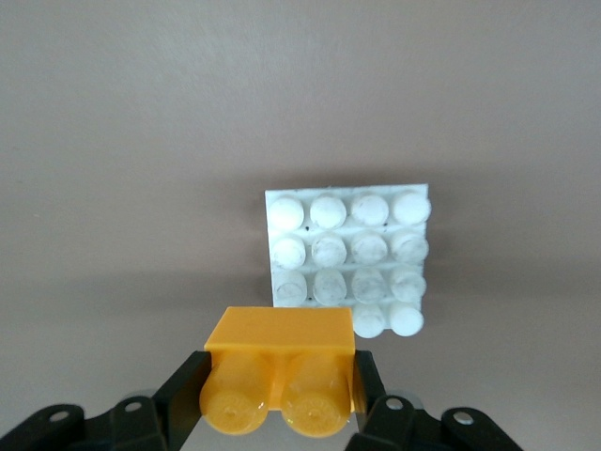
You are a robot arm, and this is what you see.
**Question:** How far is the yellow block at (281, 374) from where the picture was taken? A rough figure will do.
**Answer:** 15 cm.

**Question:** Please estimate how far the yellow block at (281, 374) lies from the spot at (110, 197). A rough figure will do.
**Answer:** 22 cm.

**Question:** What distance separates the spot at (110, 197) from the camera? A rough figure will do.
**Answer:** 29 cm.

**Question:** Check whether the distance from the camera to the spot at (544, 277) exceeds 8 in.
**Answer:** Yes.

